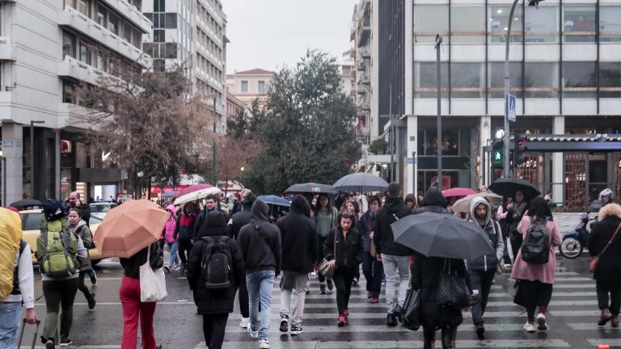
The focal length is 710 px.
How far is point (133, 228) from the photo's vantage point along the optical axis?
716 centimetres

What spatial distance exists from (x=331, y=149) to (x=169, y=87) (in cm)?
1317

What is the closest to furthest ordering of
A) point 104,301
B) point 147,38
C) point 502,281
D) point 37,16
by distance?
point 104,301 → point 502,281 → point 37,16 → point 147,38

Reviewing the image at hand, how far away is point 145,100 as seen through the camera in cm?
3688

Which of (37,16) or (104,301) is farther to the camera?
(37,16)

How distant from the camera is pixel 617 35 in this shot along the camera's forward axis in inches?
1571

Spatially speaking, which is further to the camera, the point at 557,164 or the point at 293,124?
the point at 293,124

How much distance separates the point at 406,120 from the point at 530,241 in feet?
109

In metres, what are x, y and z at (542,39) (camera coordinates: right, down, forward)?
(13.24, -7.71, 40.22)

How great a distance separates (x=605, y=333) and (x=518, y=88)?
107 feet

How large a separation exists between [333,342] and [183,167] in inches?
1266

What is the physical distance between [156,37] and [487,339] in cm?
6964

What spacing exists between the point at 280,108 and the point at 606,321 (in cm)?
3777

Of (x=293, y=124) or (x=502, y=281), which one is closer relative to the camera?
(x=502, y=281)

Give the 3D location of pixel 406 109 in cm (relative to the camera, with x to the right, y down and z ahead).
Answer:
(549, -373, 4047)

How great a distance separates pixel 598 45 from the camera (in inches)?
1569

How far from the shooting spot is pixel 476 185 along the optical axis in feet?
135

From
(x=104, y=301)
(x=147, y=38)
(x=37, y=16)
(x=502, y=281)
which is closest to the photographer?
(x=104, y=301)

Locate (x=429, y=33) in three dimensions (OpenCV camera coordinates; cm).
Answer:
(685, -811, 4059)

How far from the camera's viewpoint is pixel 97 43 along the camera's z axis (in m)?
42.2

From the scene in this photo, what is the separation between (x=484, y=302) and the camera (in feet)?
31.7

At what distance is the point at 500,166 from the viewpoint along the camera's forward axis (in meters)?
21.3

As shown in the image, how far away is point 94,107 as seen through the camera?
38.5 m
